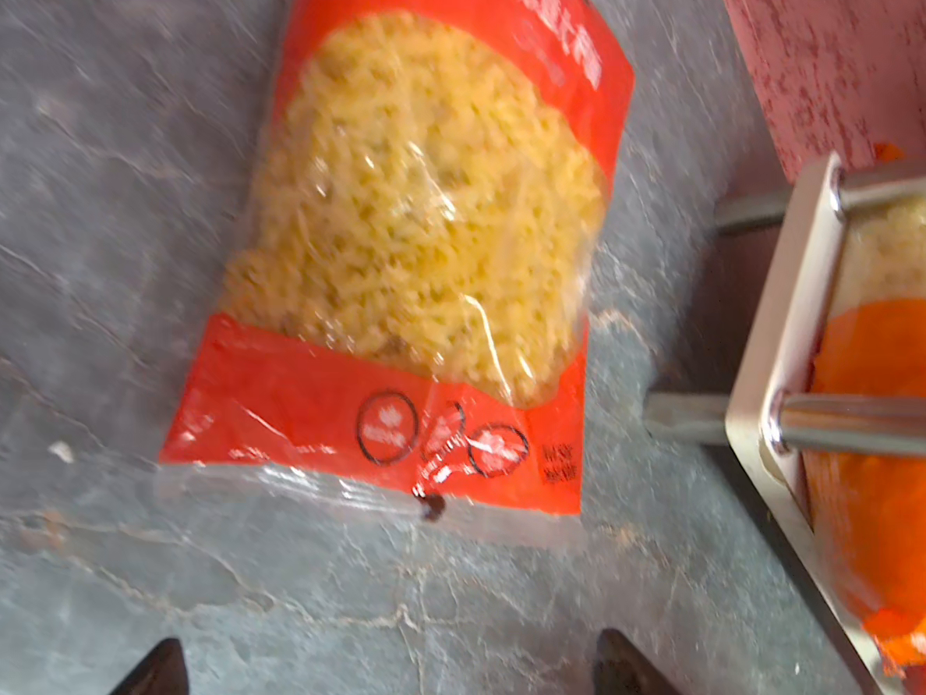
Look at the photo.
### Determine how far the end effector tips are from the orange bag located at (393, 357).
The Euclidean distance from the gripper fingertips to the orange bag located at (393, 357) is 0.092 meters.

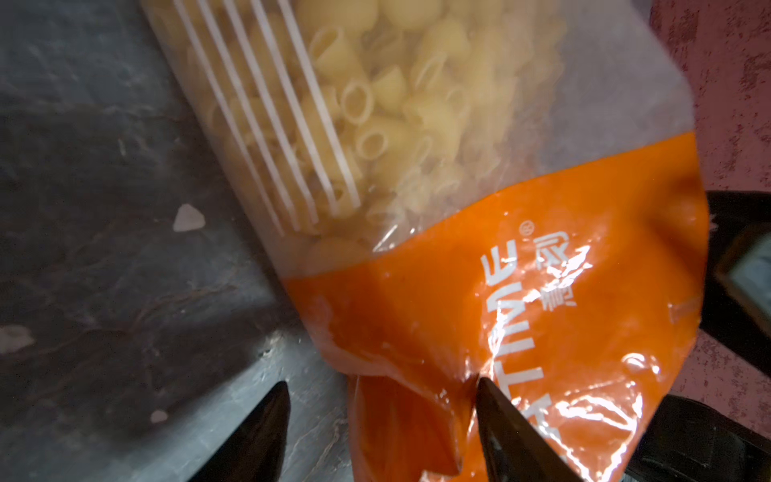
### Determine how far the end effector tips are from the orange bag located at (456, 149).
The Euclidean distance from the gripper fingertips to the orange bag located at (456, 149) is 0.079 meters.

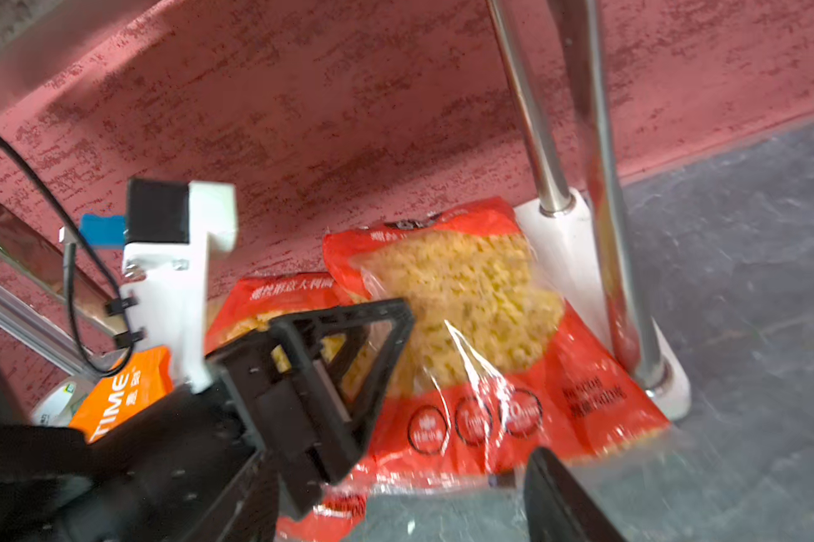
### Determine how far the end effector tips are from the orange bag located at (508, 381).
The Euclidean distance from the gripper fingertips to the orange bag located at (508, 381) is 0.144 meters.

